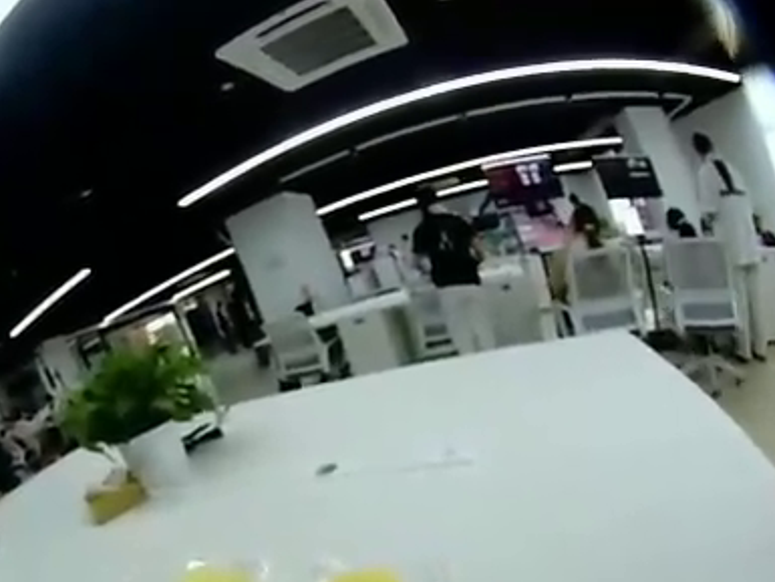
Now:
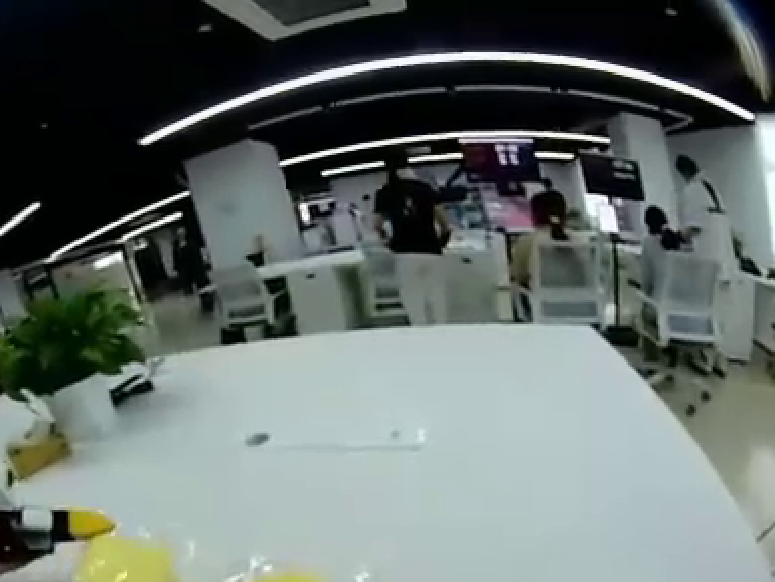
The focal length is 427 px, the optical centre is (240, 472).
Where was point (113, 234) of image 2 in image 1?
[163, 296]
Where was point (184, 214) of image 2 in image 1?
[231, 271]
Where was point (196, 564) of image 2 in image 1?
[277, 579]
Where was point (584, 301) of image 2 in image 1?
[622, 308]
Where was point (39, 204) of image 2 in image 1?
[89, 270]
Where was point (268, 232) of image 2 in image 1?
[314, 282]
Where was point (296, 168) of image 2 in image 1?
[334, 215]
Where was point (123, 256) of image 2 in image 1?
[175, 317]
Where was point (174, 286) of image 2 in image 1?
[227, 344]
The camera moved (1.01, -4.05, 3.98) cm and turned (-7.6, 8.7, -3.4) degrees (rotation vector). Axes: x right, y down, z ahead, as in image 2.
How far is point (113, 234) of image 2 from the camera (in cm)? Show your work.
Same point in image 1: (163, 296)
Lens distortion: too large to triangulate
Estimated depth ~ 459.5 cm
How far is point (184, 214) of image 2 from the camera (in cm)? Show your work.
Same point in image 1: (231, 271)
Lens distortion: too large to triangulate
Estimated depth ~ 467.5 cm
